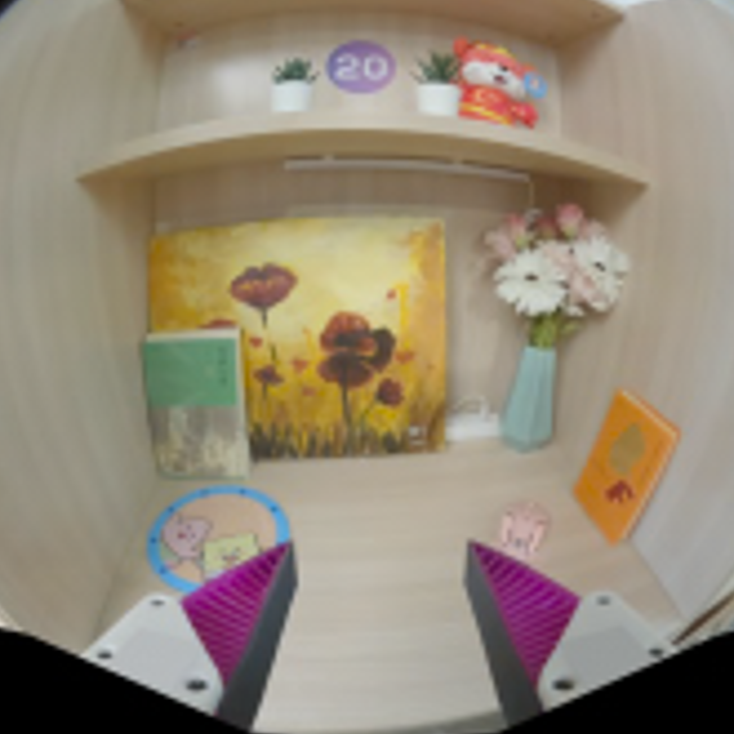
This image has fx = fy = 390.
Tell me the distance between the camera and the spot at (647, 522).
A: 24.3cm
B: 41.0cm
B
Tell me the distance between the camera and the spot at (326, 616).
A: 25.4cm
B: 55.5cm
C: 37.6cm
C
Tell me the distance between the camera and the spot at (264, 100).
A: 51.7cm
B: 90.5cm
A
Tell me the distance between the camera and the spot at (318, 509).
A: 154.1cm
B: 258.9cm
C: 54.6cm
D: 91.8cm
C
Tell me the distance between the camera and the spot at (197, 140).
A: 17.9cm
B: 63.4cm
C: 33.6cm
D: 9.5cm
C
